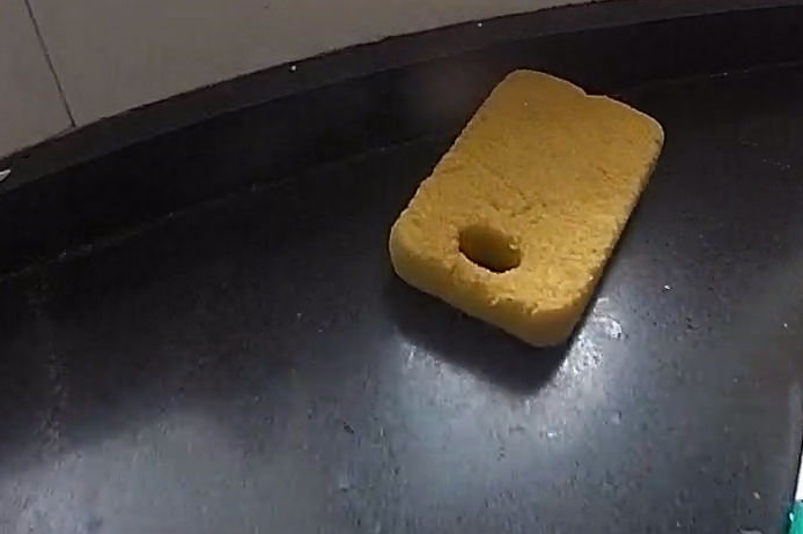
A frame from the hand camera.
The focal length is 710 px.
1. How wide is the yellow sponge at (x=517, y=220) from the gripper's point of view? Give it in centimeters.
6.4 centimeters
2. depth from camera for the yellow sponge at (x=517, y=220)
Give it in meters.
0.220 meters
